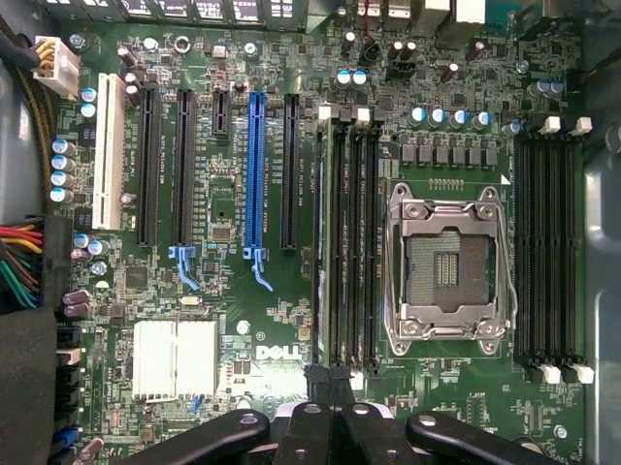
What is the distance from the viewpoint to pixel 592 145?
23.9cm

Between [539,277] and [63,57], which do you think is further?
[539,277]

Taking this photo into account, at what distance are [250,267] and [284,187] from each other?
2.03 inches

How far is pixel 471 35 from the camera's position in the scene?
0.733 feet

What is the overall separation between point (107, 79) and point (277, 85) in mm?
95

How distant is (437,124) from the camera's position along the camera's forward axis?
0.233 meters

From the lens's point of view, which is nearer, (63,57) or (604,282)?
(63,57)

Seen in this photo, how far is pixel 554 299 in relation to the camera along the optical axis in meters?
0.234

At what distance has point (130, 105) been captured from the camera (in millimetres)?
223

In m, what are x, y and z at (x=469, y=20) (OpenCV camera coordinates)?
(0.089, -0.121, 0.210)

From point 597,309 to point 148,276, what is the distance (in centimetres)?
27.2

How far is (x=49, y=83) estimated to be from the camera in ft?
0.667

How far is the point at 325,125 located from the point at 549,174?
5.71 inches

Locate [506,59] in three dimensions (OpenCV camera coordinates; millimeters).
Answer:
(126, -114, 242)

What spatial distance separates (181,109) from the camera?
0.218 meters

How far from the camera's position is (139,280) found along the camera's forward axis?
220 millimetres

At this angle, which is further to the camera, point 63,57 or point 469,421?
point 469,421

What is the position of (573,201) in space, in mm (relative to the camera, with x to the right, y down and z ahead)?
(166, -22, 237)

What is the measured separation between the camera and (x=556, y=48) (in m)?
0.246

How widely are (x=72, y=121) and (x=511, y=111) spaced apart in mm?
267

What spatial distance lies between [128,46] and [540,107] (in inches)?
10.17
